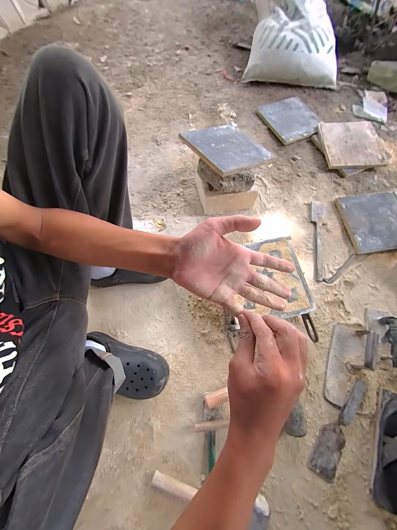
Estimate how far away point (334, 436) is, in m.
0.51
